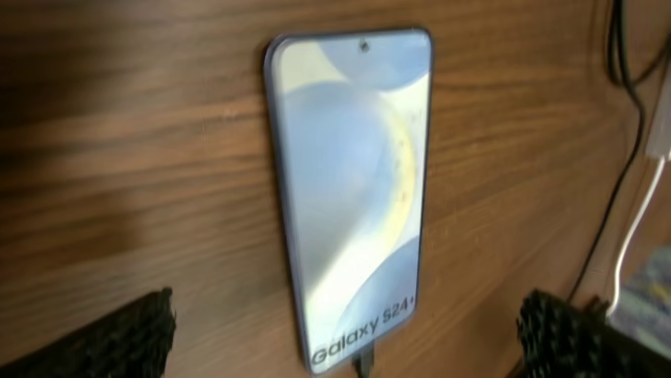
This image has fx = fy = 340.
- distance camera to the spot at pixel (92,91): 9.1 cm
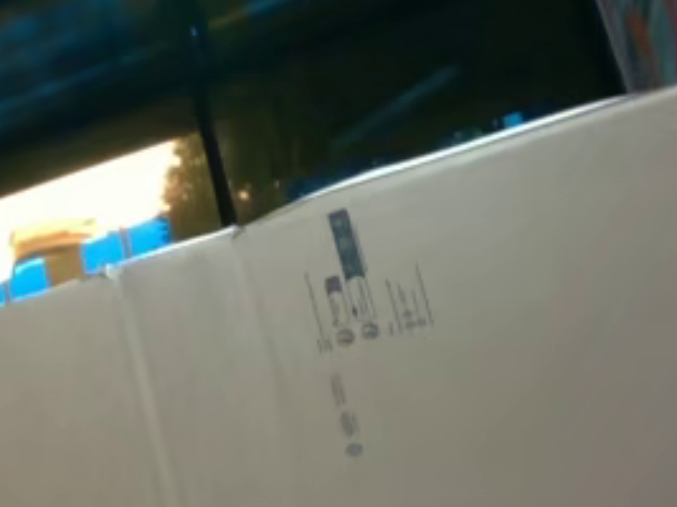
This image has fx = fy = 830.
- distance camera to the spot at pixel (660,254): 72.9 cm
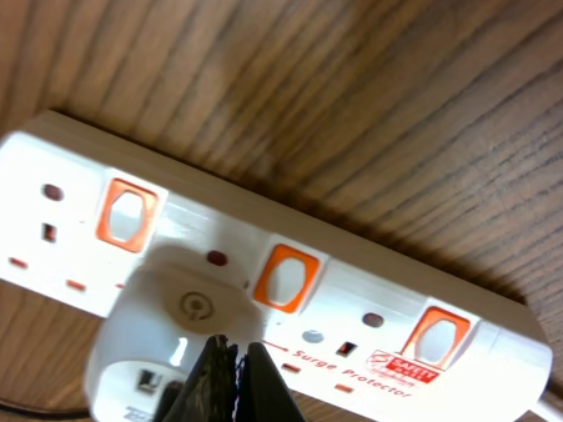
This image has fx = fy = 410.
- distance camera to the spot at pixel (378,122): 12.2 cm
